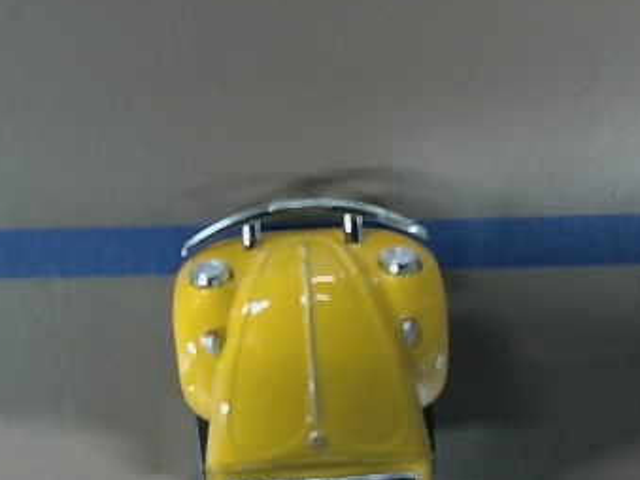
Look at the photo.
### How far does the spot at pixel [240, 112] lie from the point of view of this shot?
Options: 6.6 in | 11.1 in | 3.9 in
6.6 in

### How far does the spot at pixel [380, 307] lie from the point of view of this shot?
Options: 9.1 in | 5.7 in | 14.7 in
5.7 in

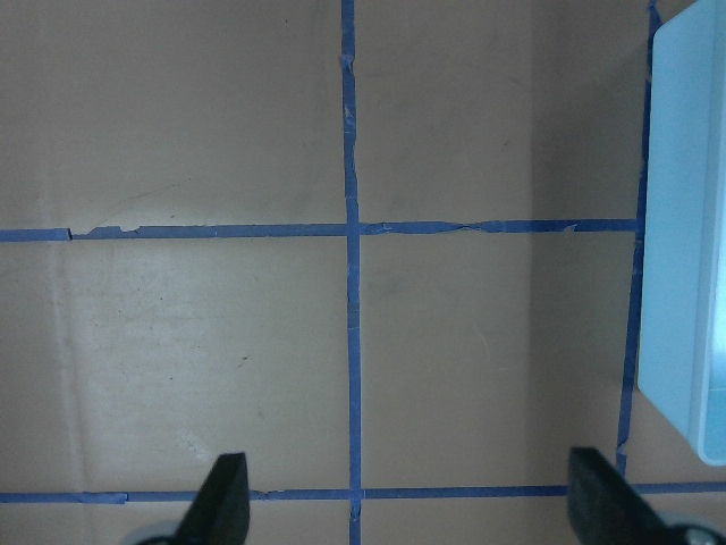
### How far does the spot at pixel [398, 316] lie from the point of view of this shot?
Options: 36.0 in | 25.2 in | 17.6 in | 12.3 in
17.6 in

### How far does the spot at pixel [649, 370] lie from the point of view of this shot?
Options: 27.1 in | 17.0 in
17.0 in

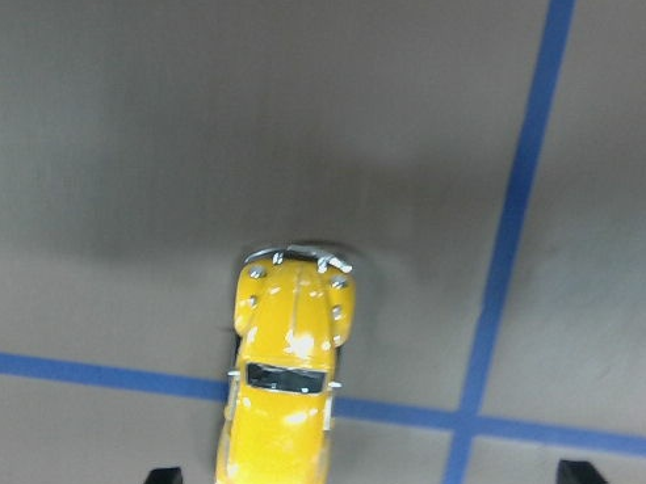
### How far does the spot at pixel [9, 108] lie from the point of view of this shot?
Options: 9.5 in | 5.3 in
9.5 in

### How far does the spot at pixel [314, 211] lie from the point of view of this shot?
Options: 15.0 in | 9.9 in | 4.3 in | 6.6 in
9.9 in

